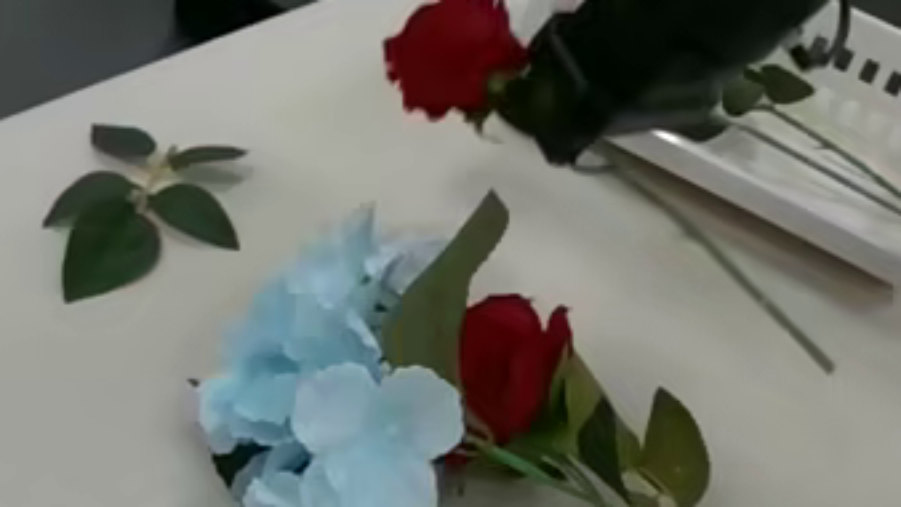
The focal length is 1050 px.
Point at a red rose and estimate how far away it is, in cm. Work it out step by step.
Position in the image: (507, 361)
Edge pixels: (491, 433), (526, 299)
Apparent span = √((526 − 491)² + (433 − 299)²) = 138 px
Real span ≈ 6.4 cm
Distance from the camera = focal length × real span / apparent span = 1050 × 6.4 / 138 = 48.7 cm
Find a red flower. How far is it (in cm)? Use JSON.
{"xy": [459, 46], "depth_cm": 53.6}
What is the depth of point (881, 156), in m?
0.94
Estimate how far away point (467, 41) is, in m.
0.54
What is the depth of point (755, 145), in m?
0.88
